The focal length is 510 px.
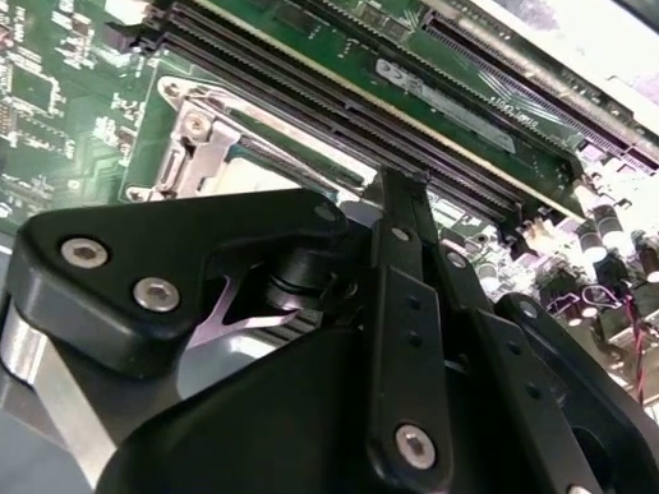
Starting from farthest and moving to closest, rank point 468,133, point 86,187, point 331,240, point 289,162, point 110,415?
point 86,187, point 289,162, point 468,133, point 331,240, point 110,415

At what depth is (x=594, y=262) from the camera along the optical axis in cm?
19.3

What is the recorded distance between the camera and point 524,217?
17.3 cm

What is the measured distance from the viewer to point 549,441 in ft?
0.236

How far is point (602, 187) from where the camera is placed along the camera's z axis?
17.0 centimetres

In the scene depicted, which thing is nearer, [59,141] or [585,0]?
[585,0]

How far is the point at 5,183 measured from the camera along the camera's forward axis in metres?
0.218

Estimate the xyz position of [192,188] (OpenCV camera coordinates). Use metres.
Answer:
(-0.052, -0.022, 0.193)

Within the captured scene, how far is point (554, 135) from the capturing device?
0.160 metres

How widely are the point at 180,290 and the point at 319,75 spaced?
0.102 metres

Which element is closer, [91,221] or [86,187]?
[91,221]

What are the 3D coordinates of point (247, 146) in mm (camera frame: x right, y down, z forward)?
(-29, -36, 178)

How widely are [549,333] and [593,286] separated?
0.106 metres

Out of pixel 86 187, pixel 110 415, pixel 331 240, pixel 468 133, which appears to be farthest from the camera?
pixel 86 187

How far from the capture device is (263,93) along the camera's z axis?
0.162 meters

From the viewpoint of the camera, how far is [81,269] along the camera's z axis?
71 mm

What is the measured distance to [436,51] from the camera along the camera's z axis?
147 millimetres

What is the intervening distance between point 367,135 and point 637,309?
129 mm

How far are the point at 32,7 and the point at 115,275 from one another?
0.134 meters

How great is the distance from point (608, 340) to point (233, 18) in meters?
0.185

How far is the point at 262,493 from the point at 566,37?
0.248 feet

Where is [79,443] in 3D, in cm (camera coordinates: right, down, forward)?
(-3.4, 2.7, 7.1)

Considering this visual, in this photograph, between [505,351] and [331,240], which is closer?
[505,351]
